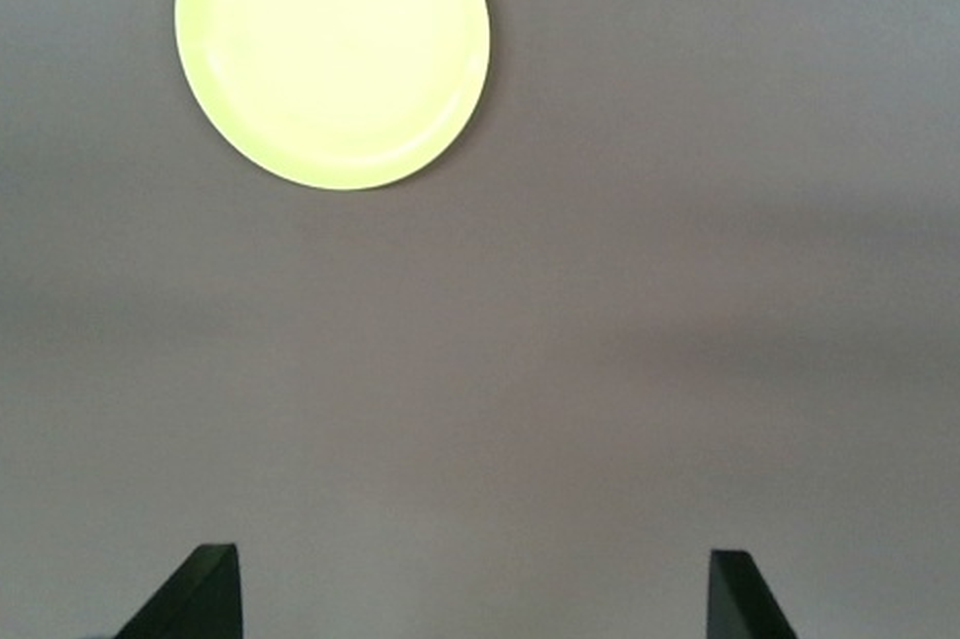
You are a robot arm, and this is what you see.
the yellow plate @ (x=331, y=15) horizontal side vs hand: Left
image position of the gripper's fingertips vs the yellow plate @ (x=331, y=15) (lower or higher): Lower
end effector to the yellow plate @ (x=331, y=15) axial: 34.3 cm
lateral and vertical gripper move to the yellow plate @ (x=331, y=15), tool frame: Left by 11.0 cm and up by 18.3 cm
